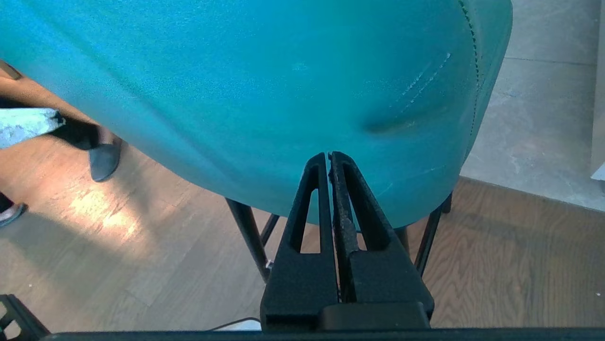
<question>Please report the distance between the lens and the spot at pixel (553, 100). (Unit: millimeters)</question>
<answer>Depth: 992mm.</answer>
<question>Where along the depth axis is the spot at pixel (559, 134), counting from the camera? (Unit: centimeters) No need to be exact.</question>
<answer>About 91cm.</answer>
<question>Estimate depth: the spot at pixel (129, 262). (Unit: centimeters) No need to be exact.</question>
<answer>About 101cm.</answer>
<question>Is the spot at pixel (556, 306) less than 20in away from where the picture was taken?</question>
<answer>no</answer>
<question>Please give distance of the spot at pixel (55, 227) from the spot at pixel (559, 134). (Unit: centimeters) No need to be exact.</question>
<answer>Approximately 183cm.</answer>
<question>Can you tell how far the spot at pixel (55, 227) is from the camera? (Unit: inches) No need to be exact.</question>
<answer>47in, roughly.</answer>
